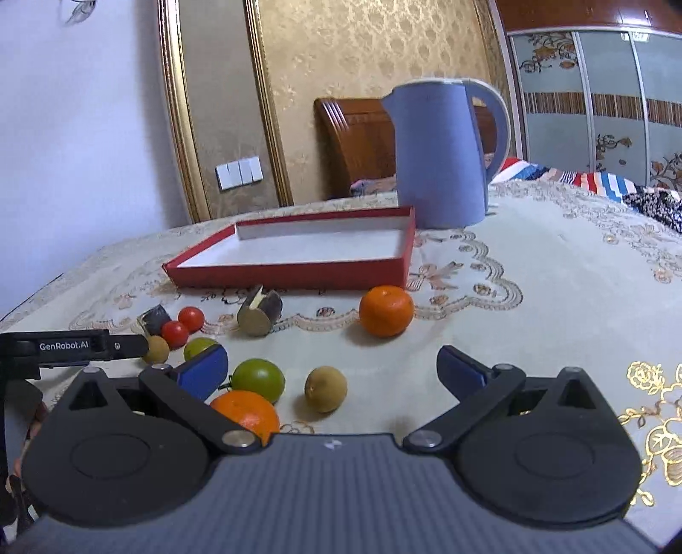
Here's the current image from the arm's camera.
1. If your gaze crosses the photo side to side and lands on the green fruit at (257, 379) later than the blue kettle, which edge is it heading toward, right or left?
Left.
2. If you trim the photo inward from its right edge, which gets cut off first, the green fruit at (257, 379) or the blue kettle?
The blue kettle.
